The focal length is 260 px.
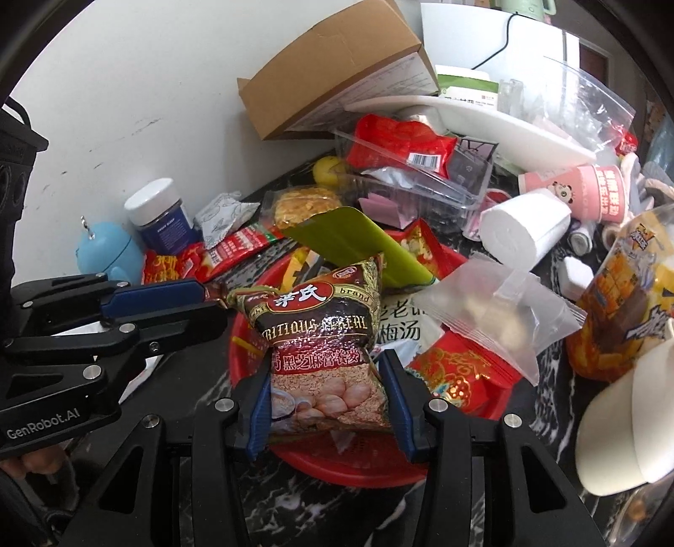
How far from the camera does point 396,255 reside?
0.429 feet

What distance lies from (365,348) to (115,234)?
0.965ft

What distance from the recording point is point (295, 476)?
0.139 metres

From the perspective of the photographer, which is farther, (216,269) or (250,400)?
(216,269)

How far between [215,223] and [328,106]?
207mm

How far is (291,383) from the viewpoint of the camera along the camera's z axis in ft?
0.289

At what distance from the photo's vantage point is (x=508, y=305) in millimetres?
107

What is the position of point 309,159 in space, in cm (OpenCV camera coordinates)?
(-4.8, -27.4, 50.5)

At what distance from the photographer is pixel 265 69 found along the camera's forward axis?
0.229m

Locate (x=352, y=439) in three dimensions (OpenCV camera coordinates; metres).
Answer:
(0.011, 0.078, 0.116)

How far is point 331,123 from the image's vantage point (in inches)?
13.60

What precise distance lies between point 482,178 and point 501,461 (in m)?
0.321

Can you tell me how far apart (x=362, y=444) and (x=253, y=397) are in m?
0.068

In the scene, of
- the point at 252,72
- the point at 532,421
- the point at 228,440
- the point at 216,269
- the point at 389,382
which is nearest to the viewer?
the point at 228,440

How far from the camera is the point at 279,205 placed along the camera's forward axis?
0.319m

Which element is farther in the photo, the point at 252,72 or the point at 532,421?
the point at 252,72

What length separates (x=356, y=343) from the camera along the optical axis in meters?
0.092
